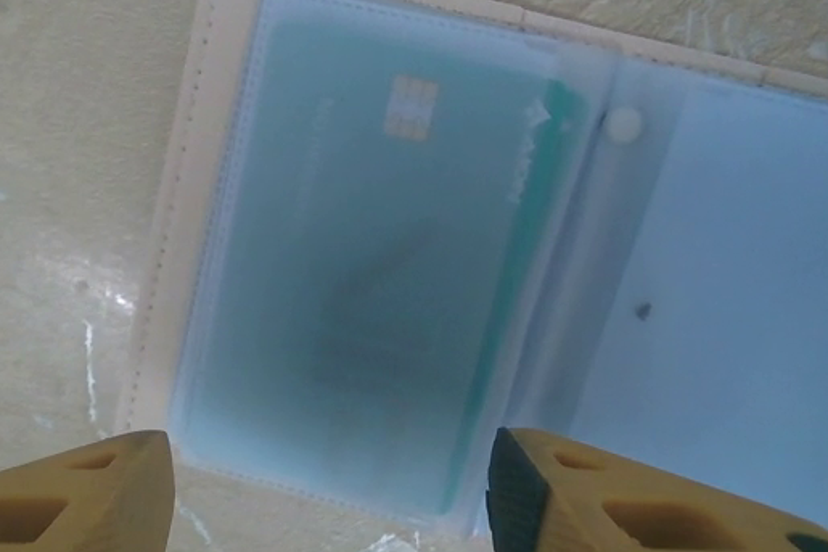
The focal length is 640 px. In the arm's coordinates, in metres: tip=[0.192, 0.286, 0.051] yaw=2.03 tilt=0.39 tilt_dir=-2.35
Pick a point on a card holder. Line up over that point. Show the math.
Card holder: at (737, 300)
Spot straight below the gripper: (358, 384)
Offset right in the picture ≈ 0.070 m
Offset up in the picture ≈ 0.019 m
Picture right, in the arm's axes = (cos(yaw), sin(yaw)) = (cos(2.03), sin(2.03)) = (-0.443, 0.896)
Picture up, in the arm's axes = (-sin(yaw), cos(yaw)) = (-0.896, -0.443)
Move = offset right × picture right + offset up × picture up = 0.070 × (-0.443, 0.896) + 0.019 × (-0.896, -0.443) = (-0.048, 0.054) m
New position = tip + move = (0.192, 0.286) + (-0.048, 0.054) = (0.144, 0.340) m
Length of the move = √((-0.048)² + 0.054²) = 0.072 m
Lined up to begin with (within 0.02 m)? 0.072 ≥ 0.02, so no
